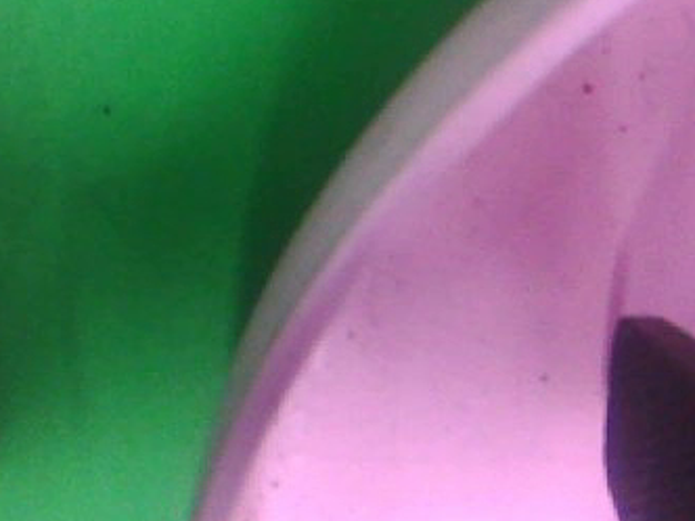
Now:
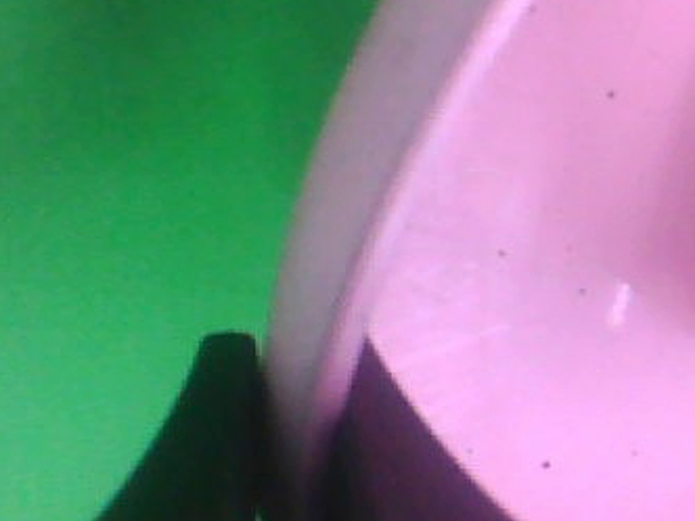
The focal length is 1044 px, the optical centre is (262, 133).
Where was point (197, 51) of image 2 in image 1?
[215, 270]
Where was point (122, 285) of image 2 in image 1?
out of view
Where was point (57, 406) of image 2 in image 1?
out of view
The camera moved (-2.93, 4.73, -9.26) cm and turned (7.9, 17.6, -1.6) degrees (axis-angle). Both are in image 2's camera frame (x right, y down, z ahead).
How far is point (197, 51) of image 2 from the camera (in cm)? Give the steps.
In image 1: (215, 270)
Lens distortion: small
Corrected for the turn = (215, 270) rotated by (-7.9, -17.6, 1.6) degrees = (-135, 429)
Shift in y = 429 - 51 = 378 px
Pixels from centre = 429 - 133 = 296 px
Depth = (focal length × move down - pixels from centre × move ahead) / shift = (1044 × 4.73 - 296 × (-9.26)) / 378 = (4938.12 - (-2740.96)) / 378 = 7679.08 / 378 = 20.3 cm
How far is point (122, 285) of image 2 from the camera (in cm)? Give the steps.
In image 1: out of view, so can't triangulate
Depth by eye ≈ 21.2 cm
